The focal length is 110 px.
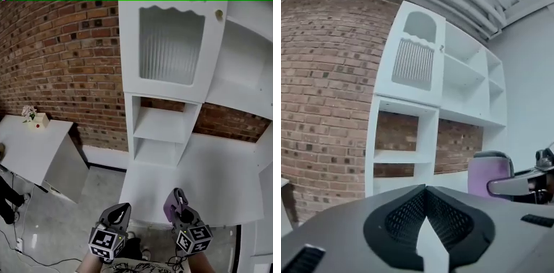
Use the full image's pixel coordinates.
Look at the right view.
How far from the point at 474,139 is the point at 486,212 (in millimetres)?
1131

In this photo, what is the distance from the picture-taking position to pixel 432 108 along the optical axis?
0.492 metres

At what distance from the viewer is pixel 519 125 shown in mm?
823

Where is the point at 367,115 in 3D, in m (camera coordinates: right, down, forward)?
(-0.322, -0.135, 0.675)

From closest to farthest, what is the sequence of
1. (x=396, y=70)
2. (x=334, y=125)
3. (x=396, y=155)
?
(x=396, y=70) → (x=396, y=155) → (x=334, y=125)

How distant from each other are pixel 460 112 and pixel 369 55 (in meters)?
0.745

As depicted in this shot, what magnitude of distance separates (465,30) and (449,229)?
5.916 ft

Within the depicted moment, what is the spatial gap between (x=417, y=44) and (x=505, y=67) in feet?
4.021

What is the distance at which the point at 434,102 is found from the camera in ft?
1.567

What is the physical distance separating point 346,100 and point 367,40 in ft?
1.613

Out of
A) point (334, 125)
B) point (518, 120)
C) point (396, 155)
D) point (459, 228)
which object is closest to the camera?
point (459, 228)

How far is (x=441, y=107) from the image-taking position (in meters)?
0.506

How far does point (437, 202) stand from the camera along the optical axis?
0.086 m

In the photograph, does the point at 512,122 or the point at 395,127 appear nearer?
the point at 395,127

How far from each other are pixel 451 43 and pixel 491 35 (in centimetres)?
94.3

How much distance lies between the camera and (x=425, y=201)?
10.2 cm

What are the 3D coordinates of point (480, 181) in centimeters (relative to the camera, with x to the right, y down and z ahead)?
(12.4, 9.2, 19.2)

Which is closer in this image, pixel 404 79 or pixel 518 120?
pixel 404 79

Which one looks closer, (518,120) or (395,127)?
(395,127)

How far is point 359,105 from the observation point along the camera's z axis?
652 mm

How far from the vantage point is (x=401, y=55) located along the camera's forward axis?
0.420 metres

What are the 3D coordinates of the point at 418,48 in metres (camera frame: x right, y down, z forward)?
(-0.002, -0.432, 0.445)

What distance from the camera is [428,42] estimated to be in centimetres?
44.8
